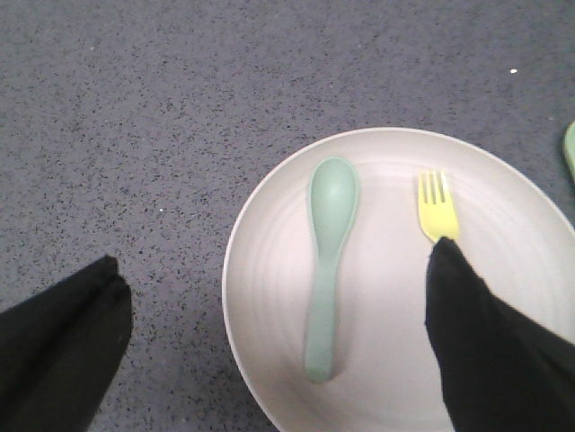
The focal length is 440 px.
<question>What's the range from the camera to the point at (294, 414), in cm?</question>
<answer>Close to 25.9 cm.</answer>
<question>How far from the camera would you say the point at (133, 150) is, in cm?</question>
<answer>36.3 cm.</answer>
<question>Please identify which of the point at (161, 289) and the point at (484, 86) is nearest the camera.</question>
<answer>The point at (161, 289) is in front.</answer>
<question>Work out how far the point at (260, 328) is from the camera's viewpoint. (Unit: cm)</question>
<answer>Maybe 28.2 cm.</answer>
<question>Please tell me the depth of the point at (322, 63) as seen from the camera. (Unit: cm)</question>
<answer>Maybe 40.6 cm.</answer>
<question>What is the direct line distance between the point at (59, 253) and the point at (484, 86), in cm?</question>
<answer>Around 36.5 cm.</answer>
